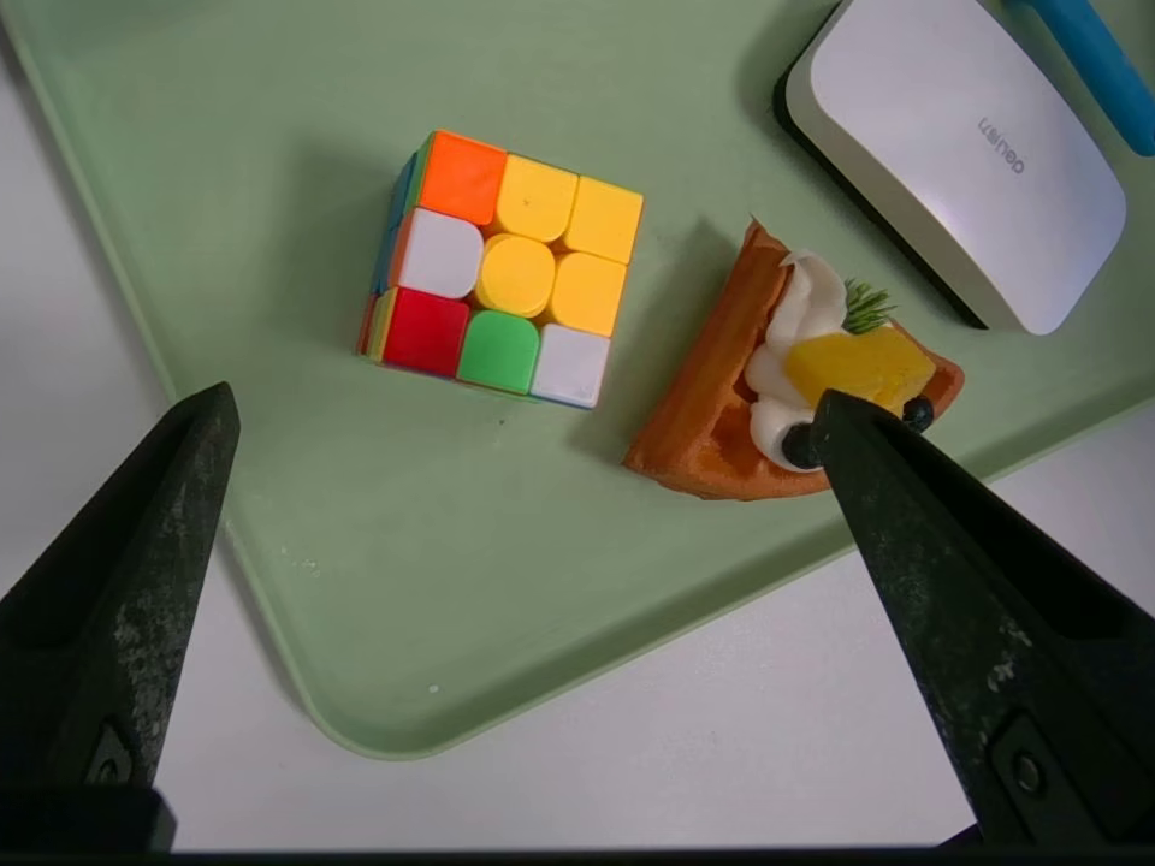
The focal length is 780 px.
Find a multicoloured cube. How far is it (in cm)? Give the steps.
Position in the image: (509, 232)
Endpoints: (474, 383), (528, 159)
Span in the image = sqrt((528 - 474)^2 + (383 - 159)^2) = 230 px
Real span: about 5.5 cm
Depth = focal length * real span / span in the image = 780 * 5.5 / 230 = 18.7 cm
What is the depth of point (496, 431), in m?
0.247
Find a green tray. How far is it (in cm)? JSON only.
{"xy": [472, 563], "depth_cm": 24.9}
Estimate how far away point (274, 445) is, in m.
0.232
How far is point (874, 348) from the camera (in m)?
0.217
